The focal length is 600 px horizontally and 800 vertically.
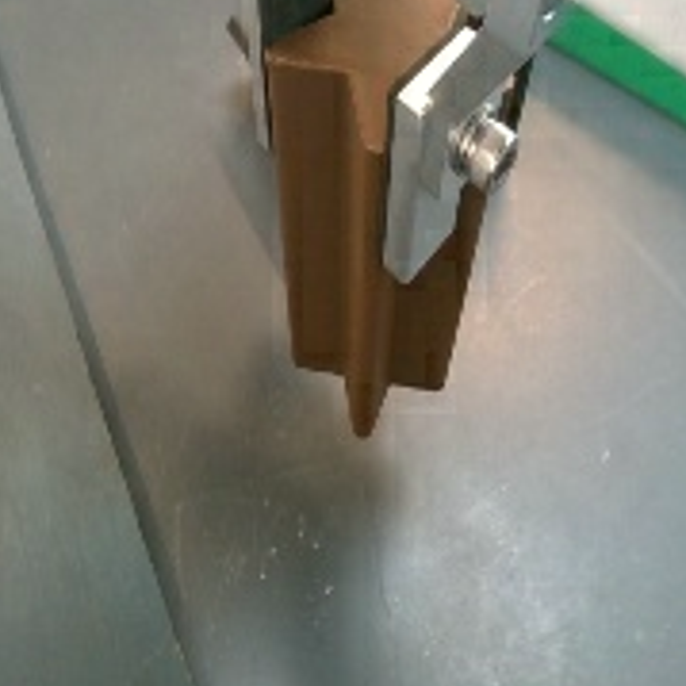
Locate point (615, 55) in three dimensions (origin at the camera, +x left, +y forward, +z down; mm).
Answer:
(-156, 339, -124)

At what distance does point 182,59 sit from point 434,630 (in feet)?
0.918

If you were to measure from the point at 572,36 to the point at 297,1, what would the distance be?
0.275 m

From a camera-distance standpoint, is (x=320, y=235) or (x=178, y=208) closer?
(x=320, y=235)

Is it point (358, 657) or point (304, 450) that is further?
point (304, 450)

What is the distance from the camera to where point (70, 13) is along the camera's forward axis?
0.375 meters

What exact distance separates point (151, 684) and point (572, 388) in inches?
7.40

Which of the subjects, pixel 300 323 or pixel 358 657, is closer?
pixel 300 323

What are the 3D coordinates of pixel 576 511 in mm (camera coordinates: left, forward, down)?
(-92, 242, 50)

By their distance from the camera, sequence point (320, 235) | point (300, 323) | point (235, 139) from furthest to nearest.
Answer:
point (235, 139), point (300, 323), point (320, 235)

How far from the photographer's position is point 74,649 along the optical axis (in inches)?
7.22

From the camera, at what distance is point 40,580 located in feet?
0.616

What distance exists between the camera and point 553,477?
0.248 m

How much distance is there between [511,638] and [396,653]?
1.65 inches

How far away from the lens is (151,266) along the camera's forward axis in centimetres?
29.0

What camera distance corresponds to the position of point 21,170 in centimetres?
29.9

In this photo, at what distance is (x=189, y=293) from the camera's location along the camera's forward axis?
0.931ft

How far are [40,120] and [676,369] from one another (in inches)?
13.57

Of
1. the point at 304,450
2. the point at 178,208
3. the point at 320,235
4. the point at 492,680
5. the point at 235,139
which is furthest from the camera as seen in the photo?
the point at 235,139

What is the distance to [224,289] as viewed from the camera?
28.5cm

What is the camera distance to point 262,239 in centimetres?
29.7

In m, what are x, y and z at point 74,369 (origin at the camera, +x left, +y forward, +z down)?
(0.112, 0.247, 0.008)

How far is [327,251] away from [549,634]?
5.51 inches
